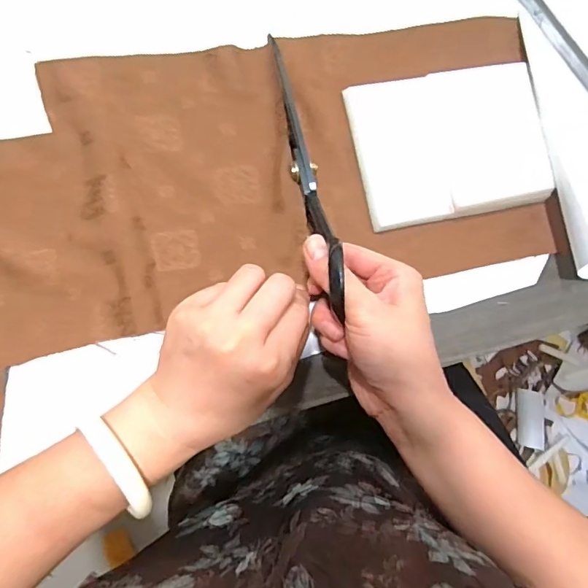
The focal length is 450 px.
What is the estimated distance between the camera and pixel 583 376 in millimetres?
1229

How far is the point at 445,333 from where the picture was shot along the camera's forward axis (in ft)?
1.232

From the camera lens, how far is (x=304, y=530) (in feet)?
0.778

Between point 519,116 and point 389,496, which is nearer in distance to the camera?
point 389,496

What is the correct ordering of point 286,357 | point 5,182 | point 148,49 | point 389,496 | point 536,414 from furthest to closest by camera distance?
point 536,414
point 148,49
point 5,182
point 389,496
point 286,357

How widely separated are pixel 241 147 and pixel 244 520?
26.2 cm

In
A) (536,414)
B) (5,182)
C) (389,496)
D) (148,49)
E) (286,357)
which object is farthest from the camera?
(536,414)

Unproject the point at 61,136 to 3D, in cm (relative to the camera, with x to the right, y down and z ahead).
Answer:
(-17.5, -11.8, 34.1)

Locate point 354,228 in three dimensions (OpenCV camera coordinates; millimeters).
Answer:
(48, -52, 363)

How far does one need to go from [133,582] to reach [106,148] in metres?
0.286

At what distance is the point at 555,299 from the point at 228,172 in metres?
0.295

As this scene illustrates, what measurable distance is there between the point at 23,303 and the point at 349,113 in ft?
0.937

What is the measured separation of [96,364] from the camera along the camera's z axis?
33.0 centimetres

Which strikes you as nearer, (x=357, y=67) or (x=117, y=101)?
(x=117, y=101)

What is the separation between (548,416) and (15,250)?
1313 mm

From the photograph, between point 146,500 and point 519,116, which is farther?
point 519,116

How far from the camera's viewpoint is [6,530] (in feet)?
0.849

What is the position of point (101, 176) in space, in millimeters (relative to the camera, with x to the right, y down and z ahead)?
(-143, -87, 336)

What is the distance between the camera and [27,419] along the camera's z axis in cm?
32.2

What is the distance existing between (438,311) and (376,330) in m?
0.131

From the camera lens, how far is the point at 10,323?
31.9 cm

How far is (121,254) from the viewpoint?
1.079 ft

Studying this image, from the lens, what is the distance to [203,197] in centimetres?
33.5
